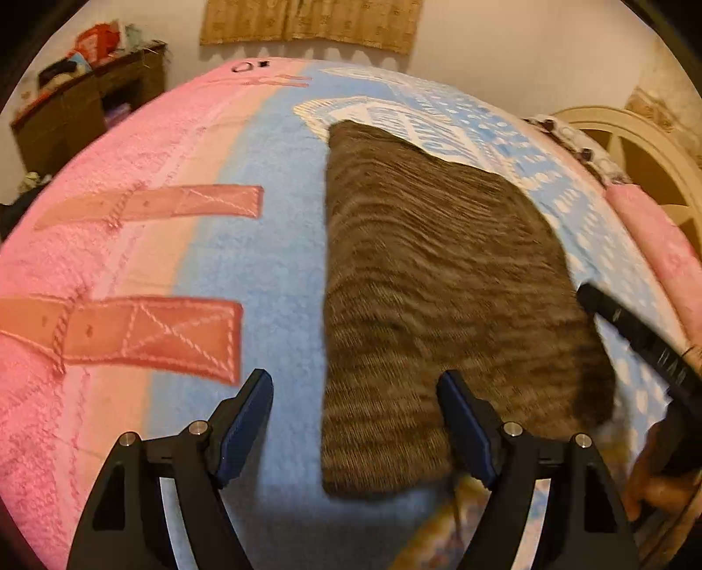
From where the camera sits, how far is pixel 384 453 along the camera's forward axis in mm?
94

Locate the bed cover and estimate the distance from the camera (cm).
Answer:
(246,272), 15.3 cm

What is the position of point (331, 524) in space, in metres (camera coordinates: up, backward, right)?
(-0.094, -0.085, -0.009)

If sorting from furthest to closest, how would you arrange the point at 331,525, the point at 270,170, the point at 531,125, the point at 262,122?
1. the point at 531,125
2. the point at 262,122
3. the point at 270,170
4. the point at 331,525

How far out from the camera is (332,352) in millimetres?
120

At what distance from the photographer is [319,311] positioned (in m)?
0.149

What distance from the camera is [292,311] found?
0.145 m

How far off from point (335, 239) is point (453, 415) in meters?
0.120

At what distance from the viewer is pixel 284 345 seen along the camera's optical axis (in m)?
0.132

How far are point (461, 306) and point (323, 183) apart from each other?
0.511 feet

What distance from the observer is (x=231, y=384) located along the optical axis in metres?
0.112

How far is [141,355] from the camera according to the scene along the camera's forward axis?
0.106 meters

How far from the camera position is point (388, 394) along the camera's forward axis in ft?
0.353

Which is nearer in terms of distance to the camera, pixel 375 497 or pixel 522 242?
pixel 375 497

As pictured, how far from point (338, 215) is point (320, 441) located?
0.140 metres

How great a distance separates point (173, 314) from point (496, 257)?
0.723ft

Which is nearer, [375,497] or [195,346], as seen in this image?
[375,497]

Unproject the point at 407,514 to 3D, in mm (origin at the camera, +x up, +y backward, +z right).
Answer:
(-95, -91, 25)

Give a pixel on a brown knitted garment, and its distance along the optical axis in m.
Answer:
(439,281), 0.154 m
